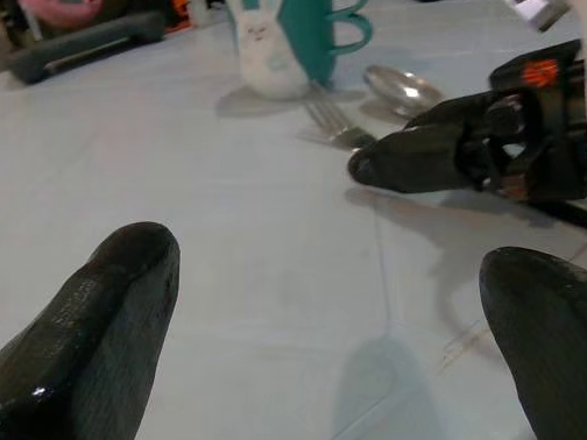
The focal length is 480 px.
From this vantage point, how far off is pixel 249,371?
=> About 16.6 centimeters.
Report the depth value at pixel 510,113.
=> I'd say 17.4 centimeters.
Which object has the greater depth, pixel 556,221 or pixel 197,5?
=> The farther one is pixel 197,5.
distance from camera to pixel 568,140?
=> About 17.1 centimeters from the camera.
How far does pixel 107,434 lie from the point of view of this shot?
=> I'd estimate 6.6 centimeters.
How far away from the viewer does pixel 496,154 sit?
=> It's about 18.7 centimeters away.
